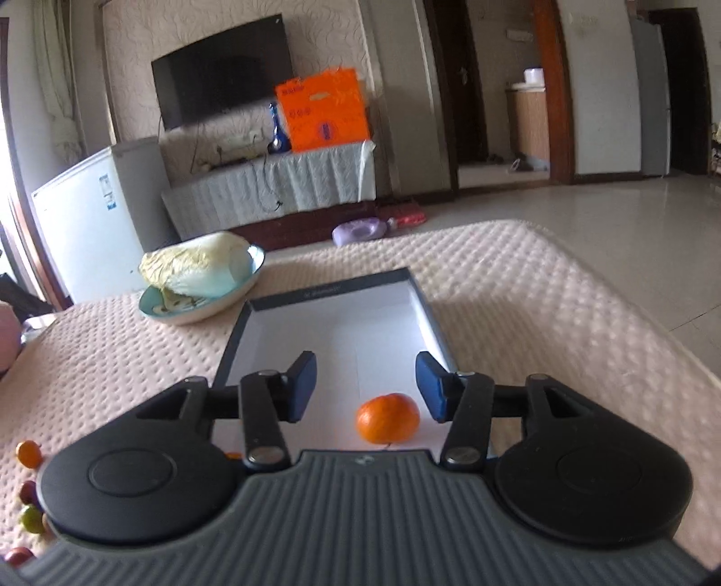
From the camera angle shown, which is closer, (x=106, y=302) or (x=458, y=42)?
(x=106, y=302)

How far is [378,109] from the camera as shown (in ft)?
6.05

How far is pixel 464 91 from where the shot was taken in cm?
284.7

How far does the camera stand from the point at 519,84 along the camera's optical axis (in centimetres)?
254.2

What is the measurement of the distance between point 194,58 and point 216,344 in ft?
6.78

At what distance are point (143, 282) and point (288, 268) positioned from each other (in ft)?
5.36

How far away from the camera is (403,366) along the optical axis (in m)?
0.27

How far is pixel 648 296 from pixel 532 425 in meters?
1.41

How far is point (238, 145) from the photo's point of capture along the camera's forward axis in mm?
1918

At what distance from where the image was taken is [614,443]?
49 mm

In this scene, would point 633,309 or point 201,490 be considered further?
point 633,309

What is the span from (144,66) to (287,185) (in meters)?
1.46

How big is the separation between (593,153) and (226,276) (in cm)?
267.4

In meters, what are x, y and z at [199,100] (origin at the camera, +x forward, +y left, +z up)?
(1.687, 1.036, 1.098)

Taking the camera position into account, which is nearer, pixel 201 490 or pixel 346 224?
pixel 201 490

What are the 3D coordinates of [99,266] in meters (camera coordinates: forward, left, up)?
(1.535, 1.592, 0.062)

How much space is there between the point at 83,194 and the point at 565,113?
3128 mm

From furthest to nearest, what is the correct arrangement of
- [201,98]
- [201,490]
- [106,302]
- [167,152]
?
[167,152]
[201,98]
[106,302]
[201,490]

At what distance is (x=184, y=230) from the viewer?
1742mm

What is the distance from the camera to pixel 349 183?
1662 mm

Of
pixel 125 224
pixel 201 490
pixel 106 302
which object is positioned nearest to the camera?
pixel 201 490

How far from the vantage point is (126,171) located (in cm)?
140.8

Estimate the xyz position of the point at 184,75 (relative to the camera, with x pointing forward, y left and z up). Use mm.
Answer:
(1588, 1136, 1260)
